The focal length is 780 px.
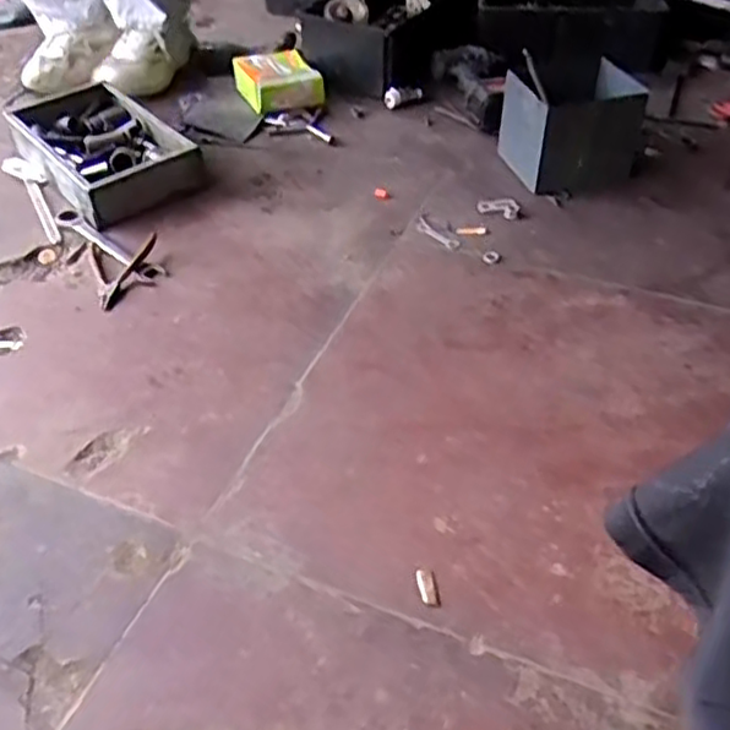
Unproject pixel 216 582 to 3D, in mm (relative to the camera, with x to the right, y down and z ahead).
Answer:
(-147, 215, 770)

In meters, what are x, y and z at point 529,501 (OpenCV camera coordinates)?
(0.176, 0.146, 0.833)

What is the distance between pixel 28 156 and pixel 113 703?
1.00 m

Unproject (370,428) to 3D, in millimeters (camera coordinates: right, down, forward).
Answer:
(6, 74, 914)

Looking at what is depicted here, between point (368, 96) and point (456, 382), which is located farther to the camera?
point (368, 96)

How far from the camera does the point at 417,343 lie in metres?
1.02

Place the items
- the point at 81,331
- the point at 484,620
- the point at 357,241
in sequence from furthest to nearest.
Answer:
the point at 357,241, the point at 81,331, the point at 484,620

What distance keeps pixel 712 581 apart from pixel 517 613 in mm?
354

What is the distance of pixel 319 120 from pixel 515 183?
403 millimetres

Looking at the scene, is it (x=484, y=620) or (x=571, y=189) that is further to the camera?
(x=571, y=189)

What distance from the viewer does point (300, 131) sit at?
1.43 metres

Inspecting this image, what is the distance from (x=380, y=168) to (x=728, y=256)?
22.41 inches

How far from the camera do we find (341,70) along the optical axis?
151.2 centimetres

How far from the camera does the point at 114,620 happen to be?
0.74m

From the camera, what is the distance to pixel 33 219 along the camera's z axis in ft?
4.00

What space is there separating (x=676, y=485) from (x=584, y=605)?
1.319ft

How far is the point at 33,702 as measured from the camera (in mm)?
679

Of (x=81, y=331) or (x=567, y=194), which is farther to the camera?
(x=567, y=194)

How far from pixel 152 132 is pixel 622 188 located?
793mm

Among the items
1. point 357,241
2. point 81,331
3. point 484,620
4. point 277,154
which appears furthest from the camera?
point 277,154

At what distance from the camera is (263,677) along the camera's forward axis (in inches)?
27.21

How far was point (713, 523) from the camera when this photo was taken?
1.257 feet

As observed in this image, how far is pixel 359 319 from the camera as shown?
41.90 inches
